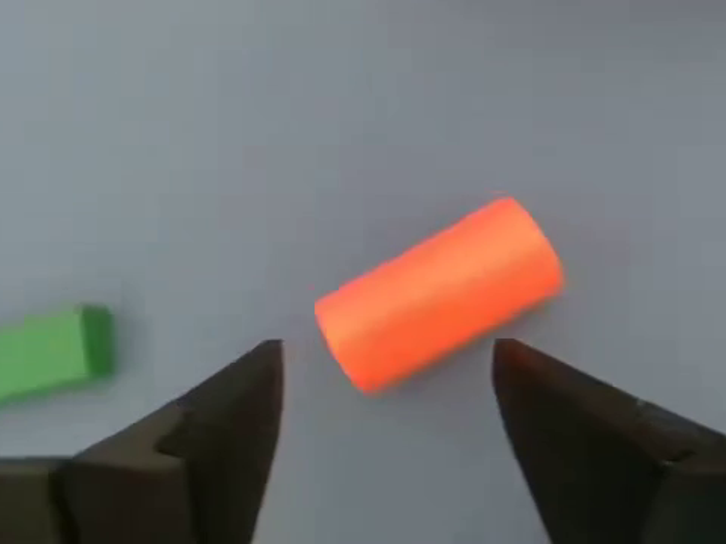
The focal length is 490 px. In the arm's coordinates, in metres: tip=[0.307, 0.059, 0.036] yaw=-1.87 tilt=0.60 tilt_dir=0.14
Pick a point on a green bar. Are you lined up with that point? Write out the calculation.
Green bar: at (3, 360)
Spot straight below the gripper: (402, 358)
Gap right in the image ≈ -0.144 m
Gap up in the image ≈ -0.001 m
Image right, in the arm's axes = (cos(yaw), sin(yaw)) = (cos(-1.87), sin(-1.87)) = (-0.295, -0.956)
Image up, in the arm's axes = (-sin(yaw), cos(yaw)) = (0.956, -0.295)
Move = gap right · image right + gap up · image up = -0.144 · (-0.295, -0.956) + (-0.001) · (0.956, -0.295) = (0.042, 0.138) m
Target = tip + move = (0.307, 0.059) + (0.042, 0.138) = (0.349, 0.197) m
Distance to move = √(0.042² + 0.138²) = 0.144 m
Lined up (within 0.02 m)? 0.144 ≥ 0.02, so no
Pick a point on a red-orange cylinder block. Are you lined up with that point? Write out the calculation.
Red-orange cylinder block: at (439, 295)
Spot straight below the gripper: (402, 358)
Gap right in the image ≈ 0.011 m
Gap up in the image ≈ 0.017 m
Image right, in the arm's axes = (cos(yaw), sin(yaw)) = (cos(-1.87), sin(-1.87)) = (-0.295, -0.956)
Image up, in the arm's axes = (-sin(yaw), cos(yaw)) = (0.956, -0.295)
Move = gap right · image right + gap up · image up = 0.011 · (-0.295, -0.956) + 0.017 · (0.956, -0.295) = (0.013, -0.016) m
Target = tip + move = (0.307, 0.059) + (0.013, -0.016) = (0.320, 0.043) m
Distance to move = √(0.013² + (-0.016)²) = 0.021 m
Lined up (within 0.02 m)? 0.021 ≥ 0.02, so no
